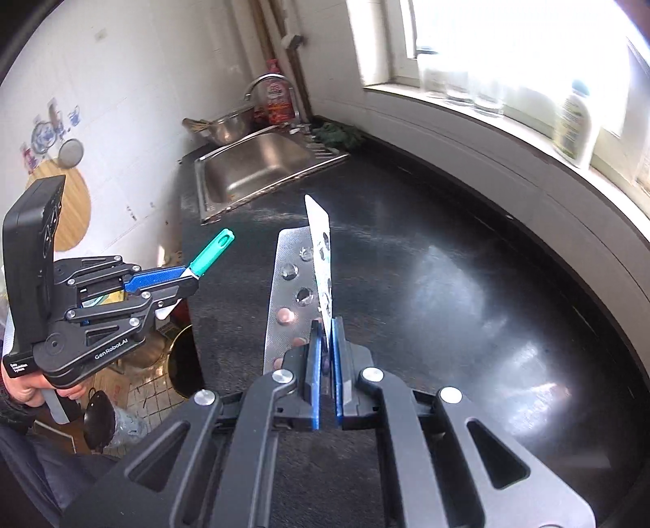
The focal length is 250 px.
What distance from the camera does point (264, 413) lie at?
6.1 cm

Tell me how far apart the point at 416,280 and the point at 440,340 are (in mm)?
95

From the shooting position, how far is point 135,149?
77.6 cm

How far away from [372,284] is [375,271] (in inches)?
0.98

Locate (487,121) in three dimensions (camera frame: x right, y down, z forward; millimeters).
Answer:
(251, -226, 279)

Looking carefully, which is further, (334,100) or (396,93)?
(334,100)

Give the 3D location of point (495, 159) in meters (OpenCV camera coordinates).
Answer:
(0.268, -0.171, 0.304)

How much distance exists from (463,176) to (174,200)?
121.5cm

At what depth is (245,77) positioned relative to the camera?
32.37 inches

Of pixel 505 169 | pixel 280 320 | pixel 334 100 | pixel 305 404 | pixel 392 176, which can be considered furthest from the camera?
pixel 334 100

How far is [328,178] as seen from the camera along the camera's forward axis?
1.754 feet

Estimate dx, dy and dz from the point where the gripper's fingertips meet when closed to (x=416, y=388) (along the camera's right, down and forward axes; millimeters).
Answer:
(99, 101, 112)

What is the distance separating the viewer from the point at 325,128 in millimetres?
617

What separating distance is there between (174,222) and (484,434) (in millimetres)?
1389

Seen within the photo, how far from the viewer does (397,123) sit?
1.520ft

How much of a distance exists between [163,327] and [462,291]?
1.403 metres

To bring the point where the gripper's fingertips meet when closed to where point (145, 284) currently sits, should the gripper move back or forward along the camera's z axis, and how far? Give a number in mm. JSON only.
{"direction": "forward", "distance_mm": 30}

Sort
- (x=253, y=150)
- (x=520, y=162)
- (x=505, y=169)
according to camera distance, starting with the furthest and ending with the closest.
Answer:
1. (x=253, y=150)
2. (x=505, y=169)
3. (x=520, y=162)

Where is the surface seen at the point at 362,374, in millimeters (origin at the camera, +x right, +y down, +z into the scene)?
(12, 37, 79)

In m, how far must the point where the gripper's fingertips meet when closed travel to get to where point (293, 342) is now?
0.022

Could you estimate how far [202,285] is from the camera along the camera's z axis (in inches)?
15.49

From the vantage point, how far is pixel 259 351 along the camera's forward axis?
30.3 centimetres

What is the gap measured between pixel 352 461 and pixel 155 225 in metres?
1.330

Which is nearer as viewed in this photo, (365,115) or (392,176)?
(392,176)

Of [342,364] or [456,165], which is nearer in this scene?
[342,364]

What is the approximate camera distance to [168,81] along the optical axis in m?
0.667

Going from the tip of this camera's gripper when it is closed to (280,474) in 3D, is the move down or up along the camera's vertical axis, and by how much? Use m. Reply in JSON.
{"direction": "down", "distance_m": 0.195}
